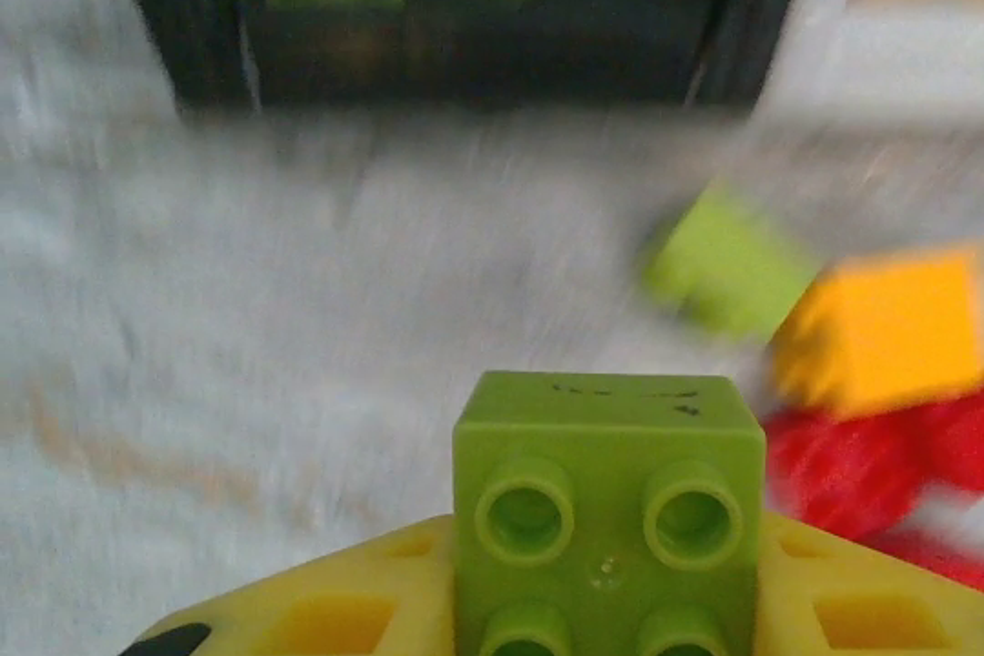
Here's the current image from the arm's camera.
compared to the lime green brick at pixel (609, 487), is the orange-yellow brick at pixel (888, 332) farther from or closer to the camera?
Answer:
farther
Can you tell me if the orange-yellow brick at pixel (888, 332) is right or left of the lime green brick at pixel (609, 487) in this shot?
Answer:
right
